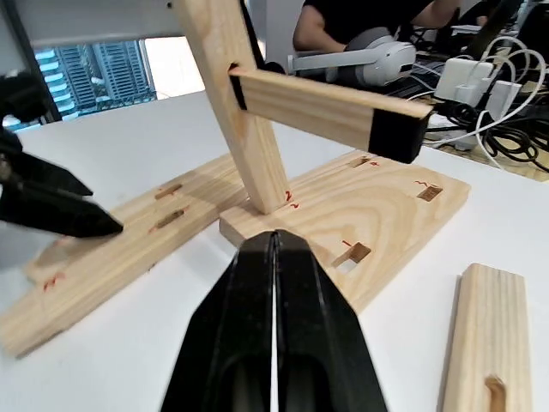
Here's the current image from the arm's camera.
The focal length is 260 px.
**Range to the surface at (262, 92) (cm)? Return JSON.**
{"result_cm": 15.4}

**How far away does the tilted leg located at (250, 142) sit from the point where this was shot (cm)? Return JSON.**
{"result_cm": 19.4}

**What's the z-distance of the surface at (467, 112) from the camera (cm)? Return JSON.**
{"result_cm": 43.1}

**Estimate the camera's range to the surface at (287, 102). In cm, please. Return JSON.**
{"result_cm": 14.6}

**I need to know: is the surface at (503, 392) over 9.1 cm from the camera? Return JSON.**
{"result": true}

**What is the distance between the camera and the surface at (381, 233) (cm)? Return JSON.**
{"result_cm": 21.9}

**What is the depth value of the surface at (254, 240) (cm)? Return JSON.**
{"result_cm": 8.7}

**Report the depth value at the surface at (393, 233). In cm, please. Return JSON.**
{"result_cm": 21.8}

